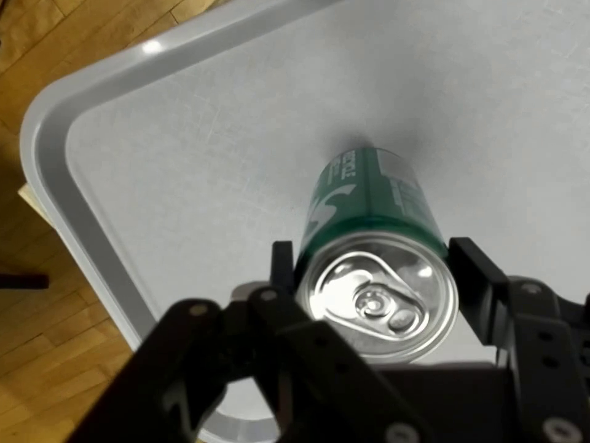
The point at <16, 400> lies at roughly 55.9 in from the camera.
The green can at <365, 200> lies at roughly 6.3 in from the camera.
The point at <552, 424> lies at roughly 2.8 in from the camera.
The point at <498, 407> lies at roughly 3.3 in from the camera.
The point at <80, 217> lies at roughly 11.5 in from the camera.
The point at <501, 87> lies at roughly 9.3 in from the camera.
